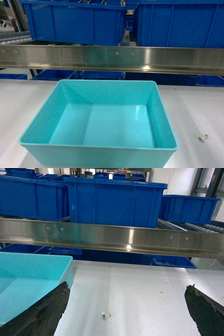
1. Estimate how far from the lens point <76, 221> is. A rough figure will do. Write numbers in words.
fifty-three centimetres
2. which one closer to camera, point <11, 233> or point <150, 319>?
point <150, 319>
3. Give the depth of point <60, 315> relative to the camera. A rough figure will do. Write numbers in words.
nine centimetres
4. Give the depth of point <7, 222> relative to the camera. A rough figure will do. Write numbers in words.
fifty-four centimetres
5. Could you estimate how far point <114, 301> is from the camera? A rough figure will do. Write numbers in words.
forty-four centimetres
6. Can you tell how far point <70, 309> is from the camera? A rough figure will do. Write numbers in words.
forty centimetres
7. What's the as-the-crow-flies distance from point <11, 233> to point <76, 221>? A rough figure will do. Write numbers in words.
twenty-seven centimetres
